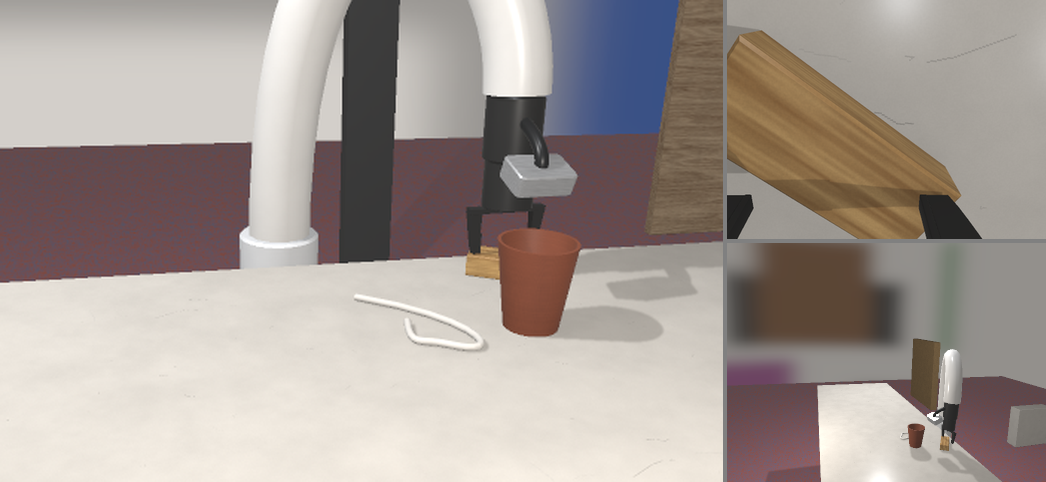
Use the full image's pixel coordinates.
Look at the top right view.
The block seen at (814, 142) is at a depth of 0.09 m.
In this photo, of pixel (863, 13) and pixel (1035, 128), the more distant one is pixel (1035, 128).
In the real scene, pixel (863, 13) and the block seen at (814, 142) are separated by 0.05 m, point to point.
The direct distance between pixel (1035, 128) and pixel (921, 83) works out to 0.05 m.
